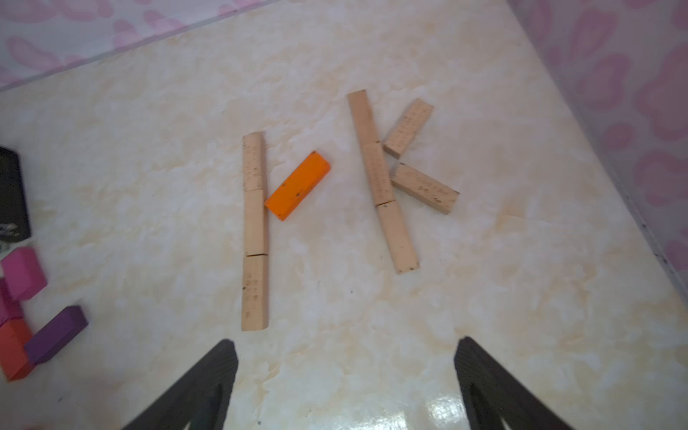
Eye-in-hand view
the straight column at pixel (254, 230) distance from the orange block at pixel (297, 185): 7.2 cm.
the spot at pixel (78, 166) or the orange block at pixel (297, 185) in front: The orange block at pixel (297, 185).
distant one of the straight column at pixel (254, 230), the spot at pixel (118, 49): The spot at pixel (118, 49).
